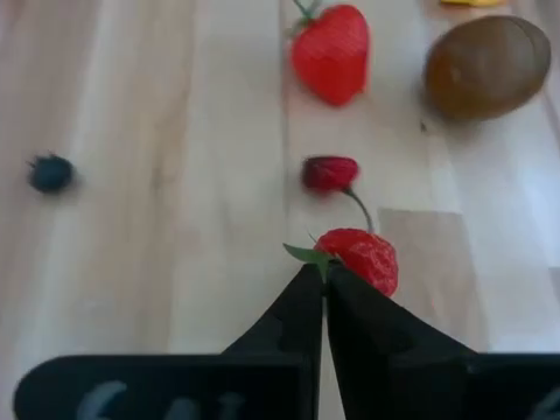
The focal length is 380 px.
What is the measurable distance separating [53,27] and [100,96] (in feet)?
0.142

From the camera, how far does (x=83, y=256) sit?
0.139 m

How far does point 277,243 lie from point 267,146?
0.047 meters

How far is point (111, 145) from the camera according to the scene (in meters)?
0.158

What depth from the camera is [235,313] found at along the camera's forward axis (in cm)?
14.3

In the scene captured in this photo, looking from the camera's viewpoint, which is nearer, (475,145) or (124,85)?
(124,85)

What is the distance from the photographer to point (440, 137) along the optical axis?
203 millimetres

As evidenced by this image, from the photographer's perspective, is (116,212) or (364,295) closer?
(364,295)

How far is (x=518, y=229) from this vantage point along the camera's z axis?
191mm

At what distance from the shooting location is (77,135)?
0.512 ft

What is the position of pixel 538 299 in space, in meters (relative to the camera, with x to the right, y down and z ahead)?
(0.124, 0.043, 0.178)

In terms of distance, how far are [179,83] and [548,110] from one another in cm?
22.5

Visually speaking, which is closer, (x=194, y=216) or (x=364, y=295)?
(x=364, y=295)

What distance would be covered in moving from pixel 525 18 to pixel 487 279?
0.211 m

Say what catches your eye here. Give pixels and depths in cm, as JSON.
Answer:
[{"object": "cherry", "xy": [328, 173], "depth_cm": 15.7}, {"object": "dark berry", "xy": [50, 173], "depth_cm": 13.8}, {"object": "small red strawberry", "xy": [362, 259], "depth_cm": 13.1}]

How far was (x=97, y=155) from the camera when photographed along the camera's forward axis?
0.155 metres

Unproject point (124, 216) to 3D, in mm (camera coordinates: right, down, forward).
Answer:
(-61, 3, 148)

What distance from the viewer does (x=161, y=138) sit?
164 mm
